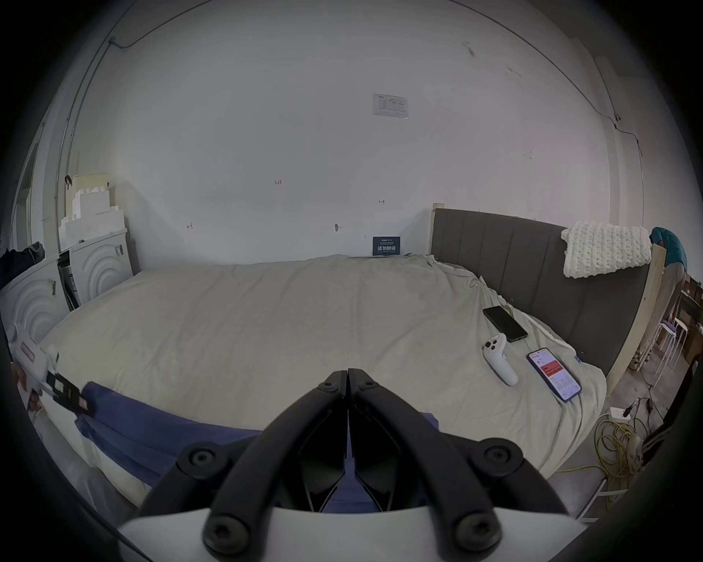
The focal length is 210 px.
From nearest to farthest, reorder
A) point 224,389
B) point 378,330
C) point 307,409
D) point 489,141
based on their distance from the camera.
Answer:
point 307,409, point 224,389, point 378,330, point 489,141

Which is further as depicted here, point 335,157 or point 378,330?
point 335,157

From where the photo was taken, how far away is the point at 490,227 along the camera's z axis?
0.665 m

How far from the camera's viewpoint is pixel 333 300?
25.89 inches

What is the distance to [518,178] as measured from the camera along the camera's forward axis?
1.192 metres

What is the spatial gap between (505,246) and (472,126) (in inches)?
43.42

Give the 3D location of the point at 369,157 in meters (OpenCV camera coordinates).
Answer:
(0.101, -0.724, 1.077)

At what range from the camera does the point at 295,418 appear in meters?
0.061

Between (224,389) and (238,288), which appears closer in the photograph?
(224,389)

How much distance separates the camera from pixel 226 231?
1116mm

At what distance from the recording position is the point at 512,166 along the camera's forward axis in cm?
115.4

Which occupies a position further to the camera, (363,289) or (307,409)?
(363,289)

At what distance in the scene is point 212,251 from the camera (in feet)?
3.750

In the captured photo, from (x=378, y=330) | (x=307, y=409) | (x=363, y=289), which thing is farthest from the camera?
(x=363, y=289)

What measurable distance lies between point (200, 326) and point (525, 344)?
88.7 cm

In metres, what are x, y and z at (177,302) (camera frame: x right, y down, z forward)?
(-0.660, 0.079, 0.607)

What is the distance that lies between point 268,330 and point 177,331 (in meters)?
0.291

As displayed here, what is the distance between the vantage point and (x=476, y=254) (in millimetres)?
761

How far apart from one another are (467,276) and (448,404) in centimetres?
59.8

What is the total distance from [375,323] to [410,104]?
1.329m

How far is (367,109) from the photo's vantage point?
0.961 meters

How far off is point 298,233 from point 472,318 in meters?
1.010

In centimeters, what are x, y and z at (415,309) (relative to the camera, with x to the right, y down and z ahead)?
(18.6, 8.2, 58.5)
